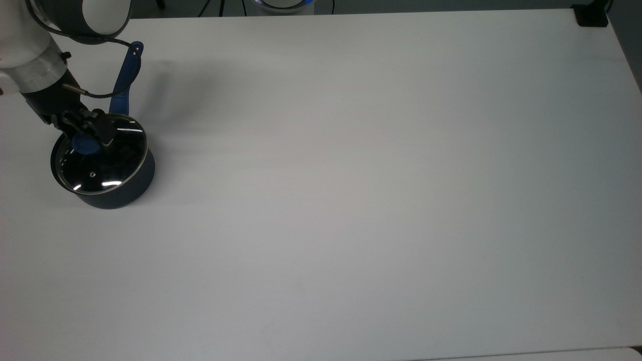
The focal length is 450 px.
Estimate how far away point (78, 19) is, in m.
0.54
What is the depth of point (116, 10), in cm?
56.4
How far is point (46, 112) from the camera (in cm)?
67.2
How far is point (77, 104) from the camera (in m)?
0.69
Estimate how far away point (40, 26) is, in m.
0.60
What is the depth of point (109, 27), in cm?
56.7
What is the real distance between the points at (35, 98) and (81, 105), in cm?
6.6
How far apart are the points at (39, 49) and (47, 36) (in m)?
0.03
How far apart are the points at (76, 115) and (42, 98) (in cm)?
5.7
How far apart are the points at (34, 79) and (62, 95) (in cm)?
5.1
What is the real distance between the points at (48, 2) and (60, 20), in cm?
2.5
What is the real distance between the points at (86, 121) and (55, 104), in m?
0.07
